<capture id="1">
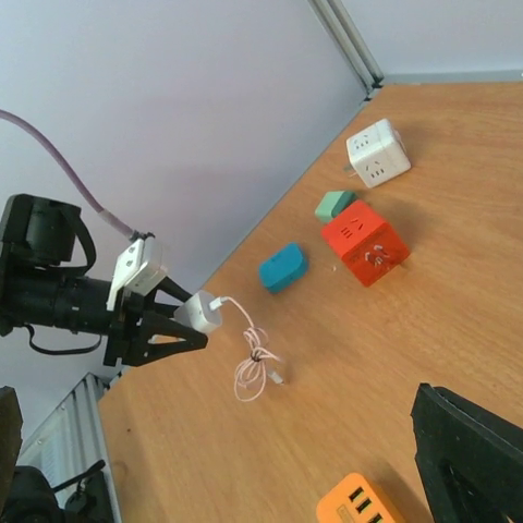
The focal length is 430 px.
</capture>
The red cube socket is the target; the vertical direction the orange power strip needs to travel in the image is up.
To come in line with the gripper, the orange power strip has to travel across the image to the left.
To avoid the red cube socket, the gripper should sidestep left.
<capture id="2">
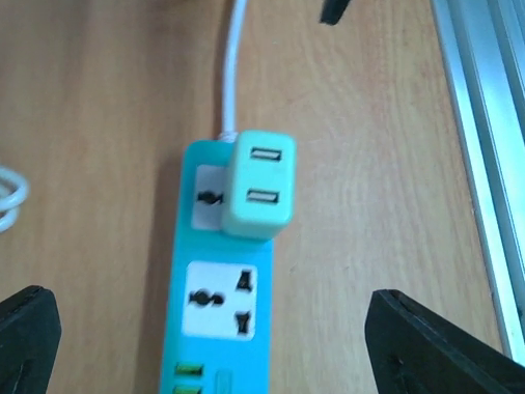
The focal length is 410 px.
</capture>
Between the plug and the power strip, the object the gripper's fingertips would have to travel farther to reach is the power strip.
